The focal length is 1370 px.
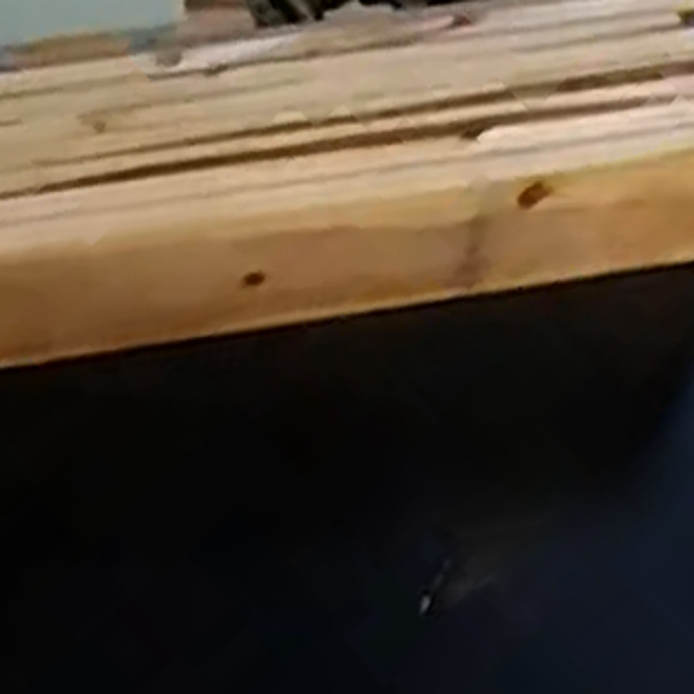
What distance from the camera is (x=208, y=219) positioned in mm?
667

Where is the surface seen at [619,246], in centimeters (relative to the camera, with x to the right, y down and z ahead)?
(14.4, -5.3, 75.2)

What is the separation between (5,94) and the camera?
0.709 metres

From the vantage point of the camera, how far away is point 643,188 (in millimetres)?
722

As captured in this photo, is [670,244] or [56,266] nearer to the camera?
[56,266]

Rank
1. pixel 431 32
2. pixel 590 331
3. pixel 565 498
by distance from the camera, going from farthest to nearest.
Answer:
1. pixel 431 32
2. pixel 590 331
3. pixel 565 498

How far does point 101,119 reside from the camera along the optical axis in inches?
27.31

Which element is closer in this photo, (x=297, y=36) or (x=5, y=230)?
(x=5, y=230)

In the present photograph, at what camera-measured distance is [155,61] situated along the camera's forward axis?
29.39 inches

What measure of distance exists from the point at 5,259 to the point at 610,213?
309 millimetres

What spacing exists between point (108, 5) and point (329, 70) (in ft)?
0.417

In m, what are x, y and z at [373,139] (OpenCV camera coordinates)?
(0.013, -0.104, 0.706)

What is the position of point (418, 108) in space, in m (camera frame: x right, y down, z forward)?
(0.036, -0.121, 0.721)

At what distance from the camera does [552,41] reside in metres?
0.772

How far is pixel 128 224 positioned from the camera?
657 millimetres

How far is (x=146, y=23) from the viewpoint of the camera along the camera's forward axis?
0.769 metres

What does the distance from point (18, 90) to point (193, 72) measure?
91mm

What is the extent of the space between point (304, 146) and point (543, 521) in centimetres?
22.3

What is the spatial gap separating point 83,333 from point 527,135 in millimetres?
245

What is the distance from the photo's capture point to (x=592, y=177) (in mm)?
707

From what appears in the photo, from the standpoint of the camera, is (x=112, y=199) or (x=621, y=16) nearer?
(x=112, y=199)

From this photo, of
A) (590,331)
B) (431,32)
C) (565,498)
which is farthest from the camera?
(431,32)

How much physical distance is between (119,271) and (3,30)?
0.554 feet
